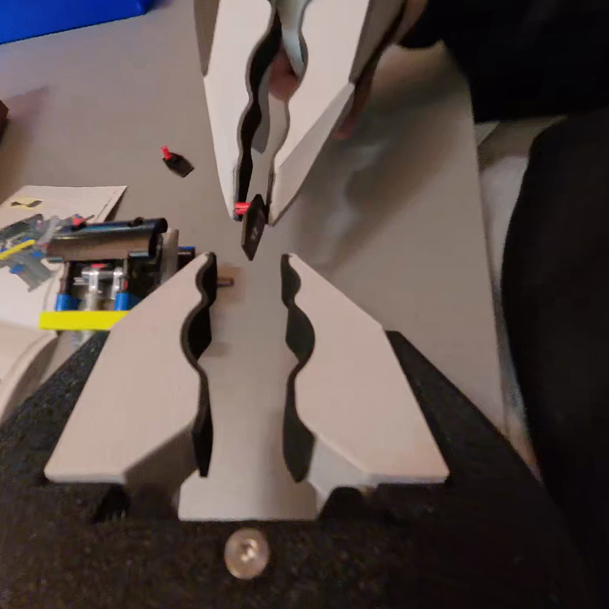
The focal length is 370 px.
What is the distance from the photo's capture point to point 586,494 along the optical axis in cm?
16.7

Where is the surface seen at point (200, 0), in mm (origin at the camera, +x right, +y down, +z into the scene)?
(-48, -136, 158)

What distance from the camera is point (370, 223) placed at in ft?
0.760

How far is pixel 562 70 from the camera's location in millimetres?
265

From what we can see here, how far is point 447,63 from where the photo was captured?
285 mm

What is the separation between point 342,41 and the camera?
0.152m

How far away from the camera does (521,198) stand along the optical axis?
233 millimetres

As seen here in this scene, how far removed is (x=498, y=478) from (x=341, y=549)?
3.3 centimetres

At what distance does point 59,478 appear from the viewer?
5.8 centimetres

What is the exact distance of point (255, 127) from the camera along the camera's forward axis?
170 millimetres

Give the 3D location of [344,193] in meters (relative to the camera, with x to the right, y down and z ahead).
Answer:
(0.023, -0.072, 0.244)

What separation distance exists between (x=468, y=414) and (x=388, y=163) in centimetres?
20.5

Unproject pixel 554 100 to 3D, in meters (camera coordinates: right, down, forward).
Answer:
(0.169, -0.143, 0.287)

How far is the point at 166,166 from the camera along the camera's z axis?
0.913 ft

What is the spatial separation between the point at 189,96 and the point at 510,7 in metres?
0.235
